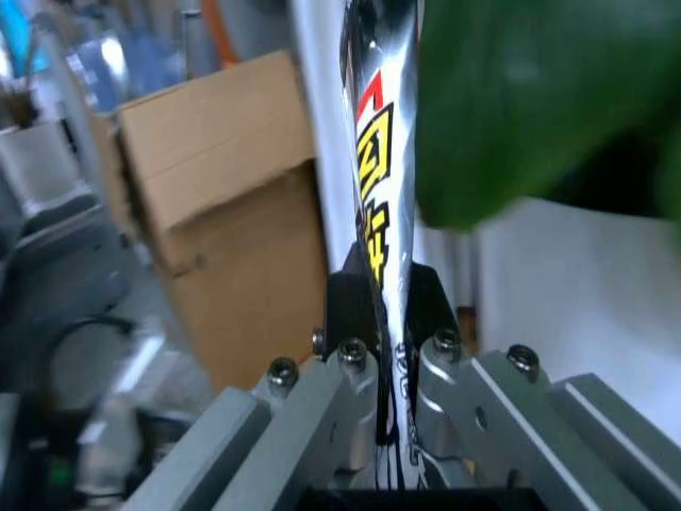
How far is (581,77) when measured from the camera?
150 millimetres

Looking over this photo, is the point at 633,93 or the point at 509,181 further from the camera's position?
the point at 509,181

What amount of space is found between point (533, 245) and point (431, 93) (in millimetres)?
243

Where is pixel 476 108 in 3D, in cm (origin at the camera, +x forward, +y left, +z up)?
(18.9, -7.9, 6.3)

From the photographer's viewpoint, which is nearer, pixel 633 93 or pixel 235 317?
pixel 633 93

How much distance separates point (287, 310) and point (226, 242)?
0.207m

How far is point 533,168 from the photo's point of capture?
0.549ft

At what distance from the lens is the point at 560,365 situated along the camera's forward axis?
0.397m

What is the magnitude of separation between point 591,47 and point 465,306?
2.481ft

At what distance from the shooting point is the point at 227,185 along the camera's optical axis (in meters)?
0.632

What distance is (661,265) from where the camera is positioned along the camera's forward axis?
0.953ft

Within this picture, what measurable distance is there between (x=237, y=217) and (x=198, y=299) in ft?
0.499

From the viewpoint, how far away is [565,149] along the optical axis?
156 millimetres

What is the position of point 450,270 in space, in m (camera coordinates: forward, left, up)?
(0.767, -0.262, -0.023)

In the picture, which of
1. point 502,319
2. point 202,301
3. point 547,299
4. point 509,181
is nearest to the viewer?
point 509,181

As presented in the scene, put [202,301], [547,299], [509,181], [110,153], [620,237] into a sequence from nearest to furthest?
[509,181]
[620,237]
[547,299]
[110,153]
[202,301]

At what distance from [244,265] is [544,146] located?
661 mm

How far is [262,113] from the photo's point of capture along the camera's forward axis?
668mm

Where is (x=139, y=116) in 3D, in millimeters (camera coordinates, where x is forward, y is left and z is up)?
(573, 331, 179)

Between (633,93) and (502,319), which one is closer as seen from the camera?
(633,93)

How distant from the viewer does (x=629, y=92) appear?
5.45 inches

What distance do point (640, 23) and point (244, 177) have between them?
59.2 cm

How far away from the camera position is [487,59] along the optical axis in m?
0.183
